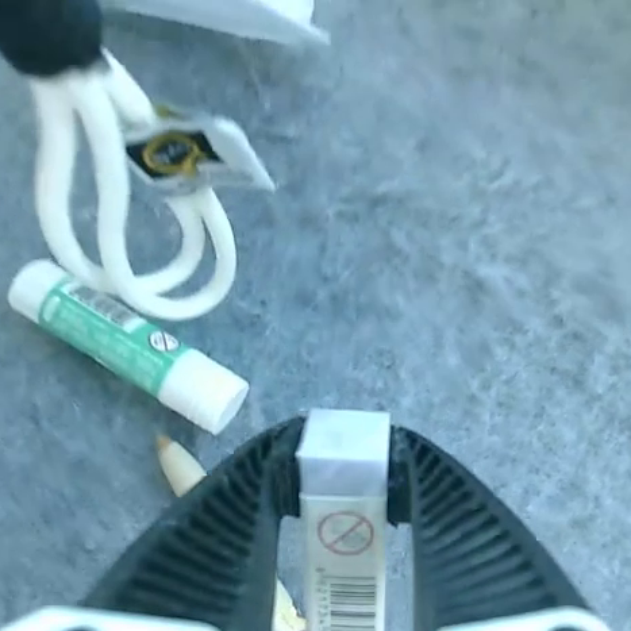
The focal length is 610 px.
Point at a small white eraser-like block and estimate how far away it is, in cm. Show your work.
Position in the image: (342, 534)
Endpoints: (304, 529), (384, 529)
Span in pixels = 384 - 304 = 80 px
Real span ≈ 1.6 cm
Depth = focal length * real span / span in pixels = 610 * 1.6 / 80 = 12.2 cm
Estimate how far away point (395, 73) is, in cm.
23.2
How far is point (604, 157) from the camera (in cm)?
22.7
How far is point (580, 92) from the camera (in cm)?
23.2
